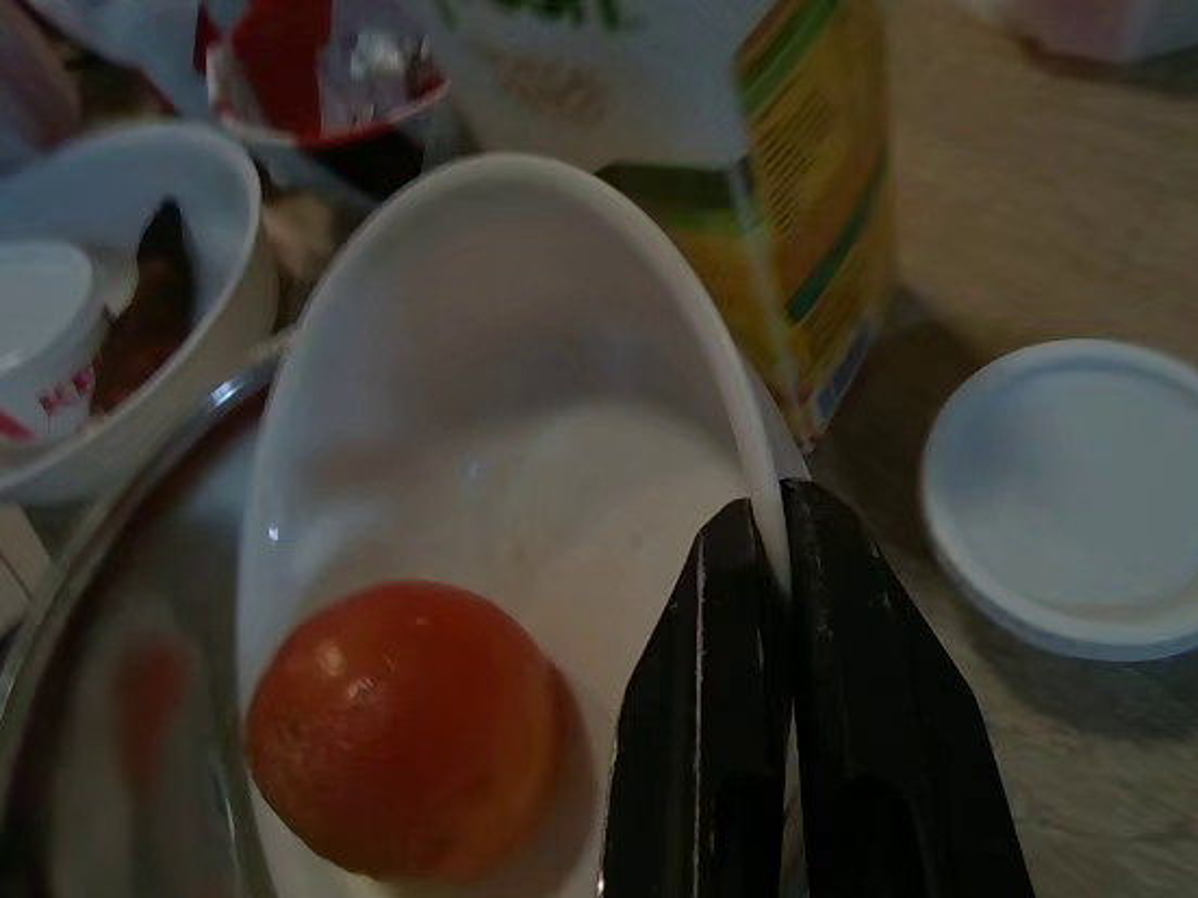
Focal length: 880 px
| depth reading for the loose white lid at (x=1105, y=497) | 7.3 in |
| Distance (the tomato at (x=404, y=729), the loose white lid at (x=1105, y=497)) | 5.7 in |
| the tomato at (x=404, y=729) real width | 2.0 in |
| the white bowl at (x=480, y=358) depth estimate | 6.6 in |
